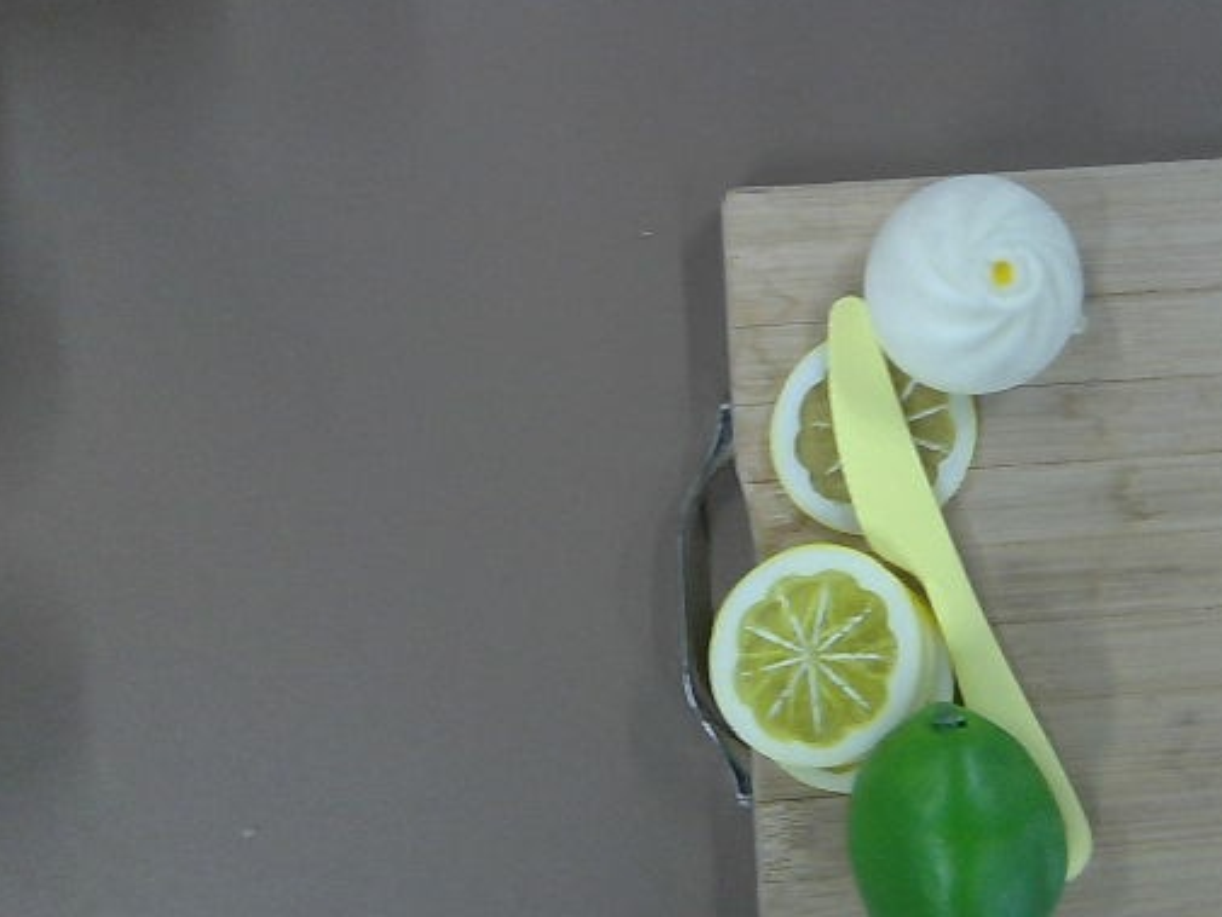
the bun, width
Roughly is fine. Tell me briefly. I'd estimate 6 centimetres.
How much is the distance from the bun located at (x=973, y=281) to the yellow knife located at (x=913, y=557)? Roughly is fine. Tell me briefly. That's roughly 8 centimetres.
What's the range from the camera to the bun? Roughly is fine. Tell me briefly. The depth is 29 centimetres.
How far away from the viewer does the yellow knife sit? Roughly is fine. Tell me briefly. Estimated at 31 centimetres.
